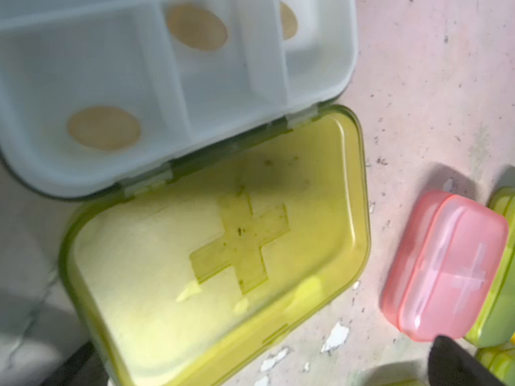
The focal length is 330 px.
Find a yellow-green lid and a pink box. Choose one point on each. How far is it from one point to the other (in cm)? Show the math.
Yellow-green lid: pixel (200, 263), depth ≈ 10.7 cm
Pink box: pixel (451, 247), depth ≈ 15.8 cm
Gap in the image plane ≈ 10.9 cm
Depth gap = 15.8 - 10.7 = 5.1 cm
Total distance = √(gap in the image plane² + depth gap²) = √(10.9² + 5.1²) = 12.0 cm
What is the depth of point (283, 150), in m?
0.115
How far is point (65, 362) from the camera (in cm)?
9.1
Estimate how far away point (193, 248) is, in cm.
10.4
